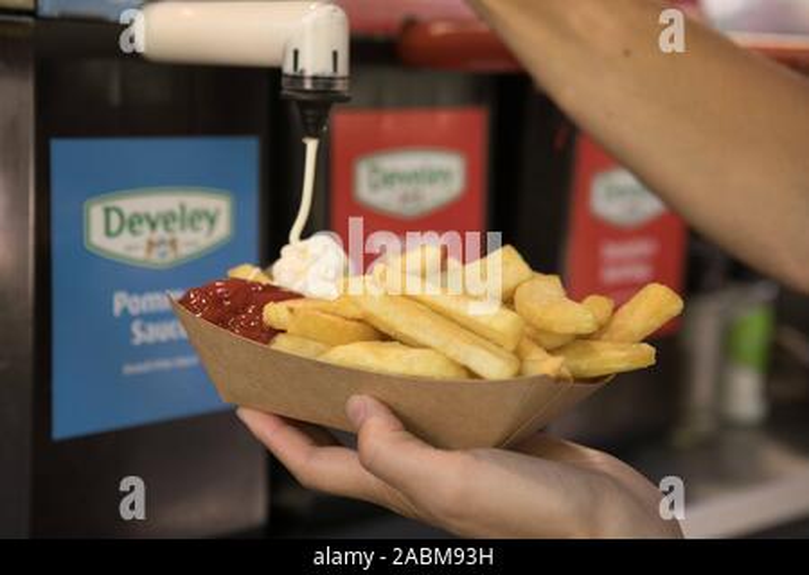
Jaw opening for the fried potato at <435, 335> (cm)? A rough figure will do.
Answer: Approx. 1 centimetre
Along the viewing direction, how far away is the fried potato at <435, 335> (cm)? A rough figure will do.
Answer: Approx. 67 centimetres
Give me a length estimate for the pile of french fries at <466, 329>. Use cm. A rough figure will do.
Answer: Approx. 14 centimetres
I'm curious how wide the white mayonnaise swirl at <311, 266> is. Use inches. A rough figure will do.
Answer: Approx. 1 inch
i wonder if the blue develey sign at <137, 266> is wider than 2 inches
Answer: Yes
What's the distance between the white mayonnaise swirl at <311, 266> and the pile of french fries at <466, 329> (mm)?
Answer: Approx. 87 millimetres
